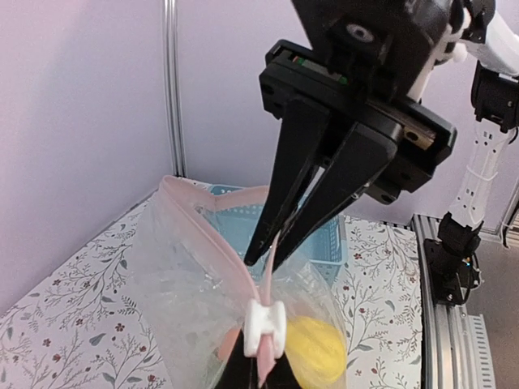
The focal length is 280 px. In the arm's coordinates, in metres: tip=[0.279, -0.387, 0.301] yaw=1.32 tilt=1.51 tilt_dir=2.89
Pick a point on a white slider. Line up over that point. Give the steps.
White slider: pixel (263, 320)
Where the gripper would land: below the picture
Gap right in the picture ≈ 0.001 m
Gap up in the picture ≈ -0.004 m
Picture right, in the arm's axes = (cos(yaw), sin(yaw)) = (cos(1.32), sin(1.32)) = (0.248, 0.969)
Picture up, in the arm's axes = (-sin(yaw), cos(yaw)) = (-0.969, 0.248)
Move = gap right × picture right + gap up × picture up = 0.001 × (0.248, 0.969) + (-0.004) × (-0.969, 0.248) = (0.004, 0.000) m
Goal = tip + move = (0.279, -0.387) + (0.004, 0.000) = (0.283, -0.387) m
Length of the move = √(0.004² + 0.000²) = 0.004 m
Lined up before moving (within 0.02 m)? 0.004 < 0.02, so yes
